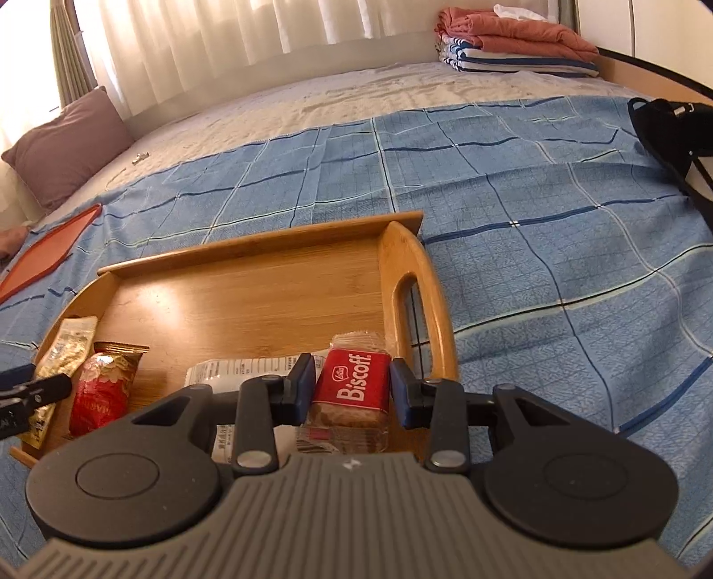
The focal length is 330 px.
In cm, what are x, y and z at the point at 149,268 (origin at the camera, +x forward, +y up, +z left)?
(30.9, 1.8, 21.9)

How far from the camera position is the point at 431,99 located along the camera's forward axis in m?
0.655

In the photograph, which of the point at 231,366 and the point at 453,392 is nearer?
the point at 453,392

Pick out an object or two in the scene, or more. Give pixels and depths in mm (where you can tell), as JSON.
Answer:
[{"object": "red packet", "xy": [104, 388], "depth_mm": 172}, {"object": "red Biscoff biscuit pack", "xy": [352, 388], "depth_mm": 126}, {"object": "black bag", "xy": [668, 134]}, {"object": "gold packet", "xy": [66, 351]}, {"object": "white packet", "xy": [240, 369], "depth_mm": 175}]

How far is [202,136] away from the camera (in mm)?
826

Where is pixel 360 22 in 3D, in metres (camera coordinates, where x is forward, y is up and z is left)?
(1.026, 1.050, -0.025)

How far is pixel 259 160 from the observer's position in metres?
0.518

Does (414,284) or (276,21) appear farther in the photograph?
(276,21)

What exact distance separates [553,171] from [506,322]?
0.232m

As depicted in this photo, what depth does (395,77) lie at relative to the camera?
92.8 centimetres

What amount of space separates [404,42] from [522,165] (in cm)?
115.5

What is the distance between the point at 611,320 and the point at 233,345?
10.59 inches

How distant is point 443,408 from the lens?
0.260 feet

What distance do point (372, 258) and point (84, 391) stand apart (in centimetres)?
24.6

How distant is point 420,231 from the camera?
0.292 metres

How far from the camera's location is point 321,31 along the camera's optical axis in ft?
3.478

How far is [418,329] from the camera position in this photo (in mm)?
202

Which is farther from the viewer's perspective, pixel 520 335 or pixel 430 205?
pixel 430 205
